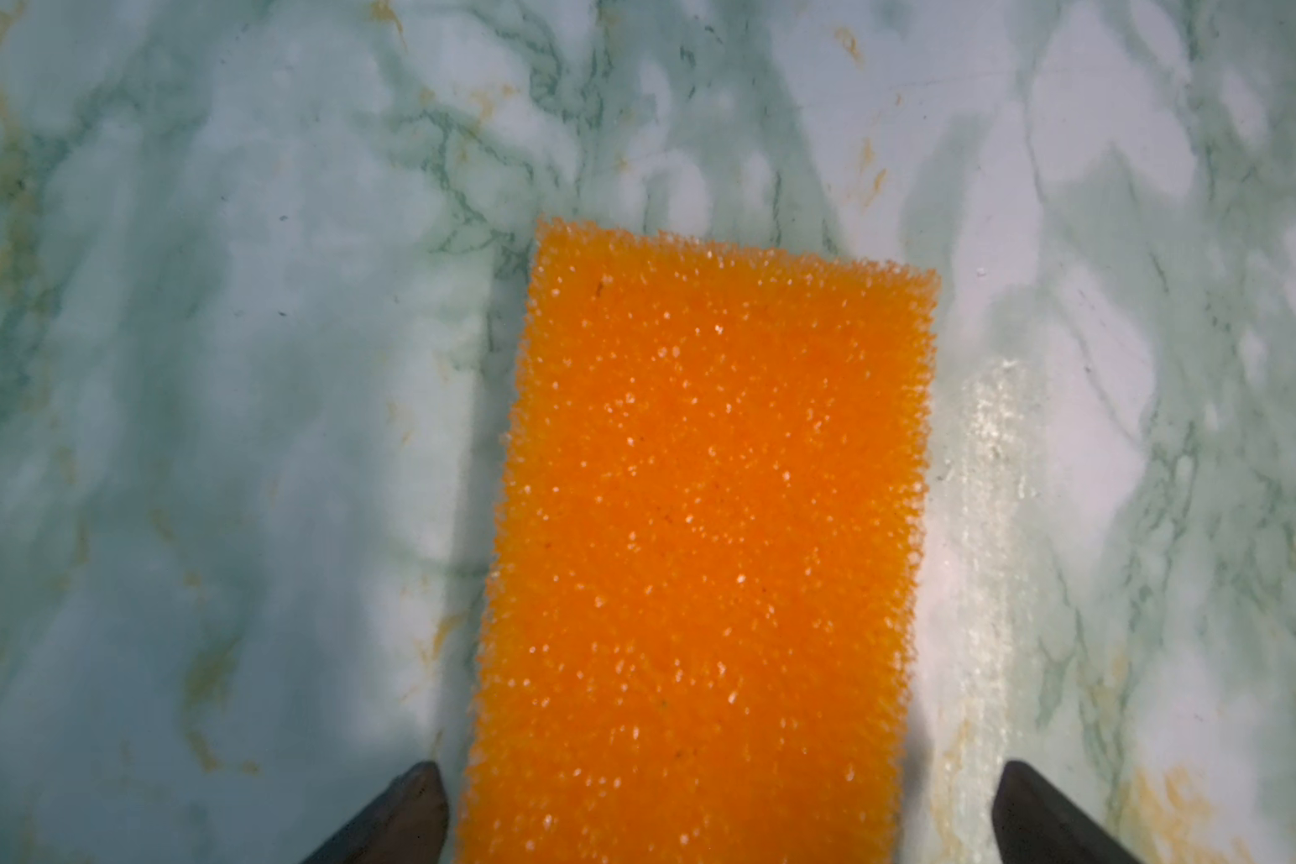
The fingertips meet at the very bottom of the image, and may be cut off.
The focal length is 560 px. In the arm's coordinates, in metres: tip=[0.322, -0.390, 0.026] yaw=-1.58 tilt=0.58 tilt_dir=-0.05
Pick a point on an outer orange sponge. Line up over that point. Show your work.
Outer orange sponge: pixel (684, 792)
Spot straight below the gripper: (712, 792)
Offset right in the picture ≈ -0.005 m
Offset up in the picture ≈ 0.002 m
Picture right, in the arm's axes = (cos(yaw), sin(yaw)) = (cos(-1.58), sin(-1.58)) = (-0.009, -1.000)
Picture up, in the arm's axes = (-sin(yaw), cos(yaw)) = (1.000, -0.009)
Move = offset right × picture right + offset up × picture up = -0.005 × (-0.009, -1.000) + 0.002 × (1.000, -0.009) = (0.002, 0.005) m
Target = tip + move = (0.322, -0.390) + (0.002, 0.005) = (0.324, -0.385) m
Length of the move = √(0.002² + 0.005²) = 0.005 m
Lined up already (within 0.02 m)? 0.005 < 0.02, so yes
